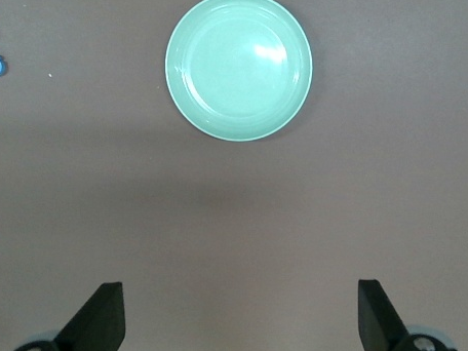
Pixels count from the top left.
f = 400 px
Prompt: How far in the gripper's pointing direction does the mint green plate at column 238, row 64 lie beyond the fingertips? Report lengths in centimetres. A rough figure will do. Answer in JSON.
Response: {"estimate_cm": 41}

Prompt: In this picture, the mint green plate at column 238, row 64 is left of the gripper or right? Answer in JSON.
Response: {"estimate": "left"}

